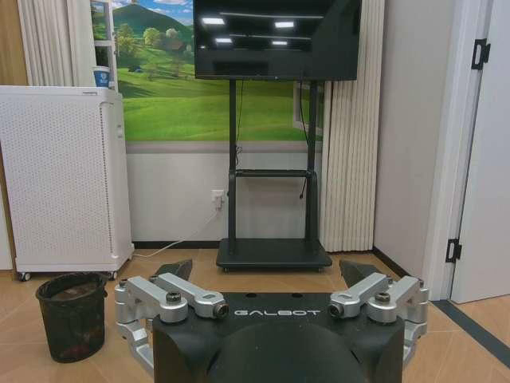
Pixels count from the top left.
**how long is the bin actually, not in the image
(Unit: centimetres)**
32 cm.

